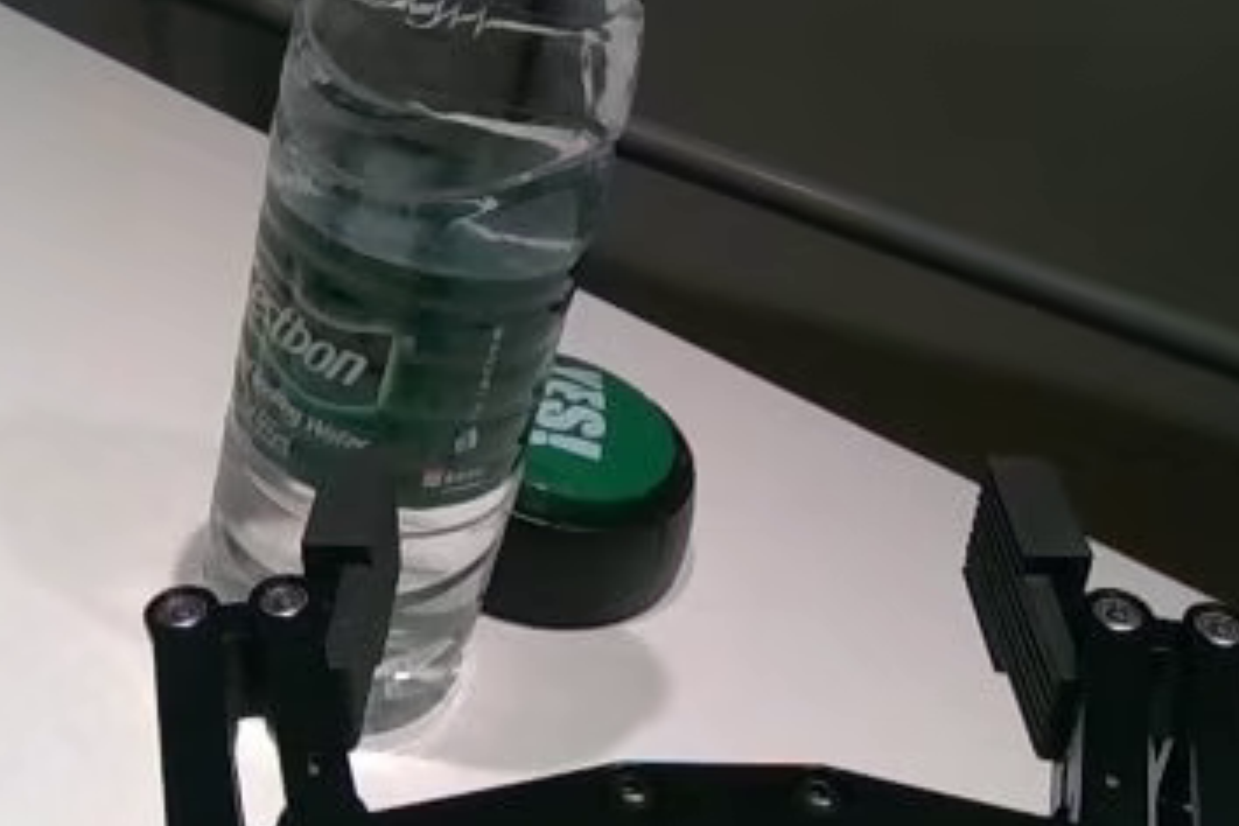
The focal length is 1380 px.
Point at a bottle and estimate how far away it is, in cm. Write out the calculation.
Position in the image: (467, 29)
Edge pixels: (279, 104), (603, 193)
Apparent span = √((603 − 279)² + (193 − 104)²) = 336 px
True span ≈ 5.9 cm
Depth = focal length × true span ÷ apparent span = 1380 × 5.9 ÷ 336 = 24.2 cm
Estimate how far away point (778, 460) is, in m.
0.45
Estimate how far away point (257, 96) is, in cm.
98.1
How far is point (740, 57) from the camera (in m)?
0.91
